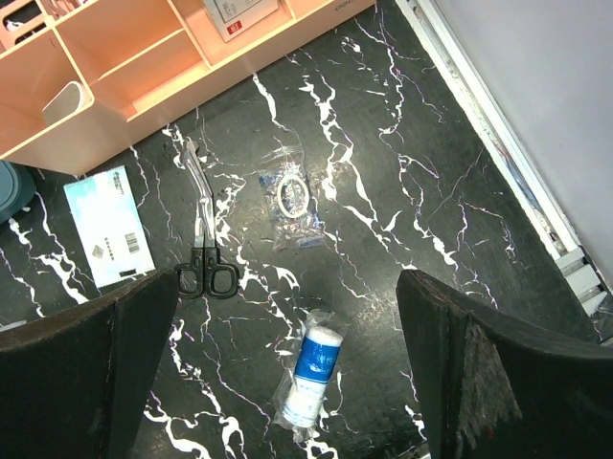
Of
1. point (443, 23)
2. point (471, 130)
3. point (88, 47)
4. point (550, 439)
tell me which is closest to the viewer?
point (550, 439)

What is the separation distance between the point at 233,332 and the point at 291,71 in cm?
24.6

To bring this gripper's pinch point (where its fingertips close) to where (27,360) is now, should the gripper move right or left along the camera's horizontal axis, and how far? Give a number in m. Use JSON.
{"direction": "left", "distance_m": 0.041}

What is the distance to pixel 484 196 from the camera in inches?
13.33

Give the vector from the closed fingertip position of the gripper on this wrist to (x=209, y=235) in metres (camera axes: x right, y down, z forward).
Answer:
(-0.081, -0.014, 0.194)

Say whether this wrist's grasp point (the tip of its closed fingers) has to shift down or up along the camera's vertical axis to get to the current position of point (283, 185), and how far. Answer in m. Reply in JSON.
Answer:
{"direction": "up", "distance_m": 0.059}

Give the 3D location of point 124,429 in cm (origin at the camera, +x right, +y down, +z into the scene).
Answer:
(-5.0, 5.5, 10.3)

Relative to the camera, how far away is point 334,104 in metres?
0.343

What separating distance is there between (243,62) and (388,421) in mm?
343

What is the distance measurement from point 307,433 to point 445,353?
11.39 inches

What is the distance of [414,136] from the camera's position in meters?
0.340

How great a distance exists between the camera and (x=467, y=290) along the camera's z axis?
1.113 ft

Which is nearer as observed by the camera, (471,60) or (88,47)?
(88,47)

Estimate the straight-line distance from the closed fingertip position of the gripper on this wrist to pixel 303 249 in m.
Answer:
0.196

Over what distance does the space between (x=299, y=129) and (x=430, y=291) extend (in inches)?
10.18

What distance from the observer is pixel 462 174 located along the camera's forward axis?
1.113 ft

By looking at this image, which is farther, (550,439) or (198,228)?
(198,228)

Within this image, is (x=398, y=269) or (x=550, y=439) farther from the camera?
(x=398, y=269)

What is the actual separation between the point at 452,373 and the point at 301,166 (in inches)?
10.17

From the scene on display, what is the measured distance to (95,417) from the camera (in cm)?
8.8

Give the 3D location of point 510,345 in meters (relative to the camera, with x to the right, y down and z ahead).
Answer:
(0.040, 0.022, 0.072)

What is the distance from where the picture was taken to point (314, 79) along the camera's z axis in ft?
1.127

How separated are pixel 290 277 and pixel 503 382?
0.277 metres

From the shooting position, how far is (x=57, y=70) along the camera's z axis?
29.7 centimetres

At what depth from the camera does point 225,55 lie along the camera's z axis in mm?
322

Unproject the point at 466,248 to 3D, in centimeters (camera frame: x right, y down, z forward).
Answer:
(14.4, 1.4, 33.9)

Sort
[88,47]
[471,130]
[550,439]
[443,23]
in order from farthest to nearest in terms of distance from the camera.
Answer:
[443,23]
[471,130]
[88,47]
[550,439]
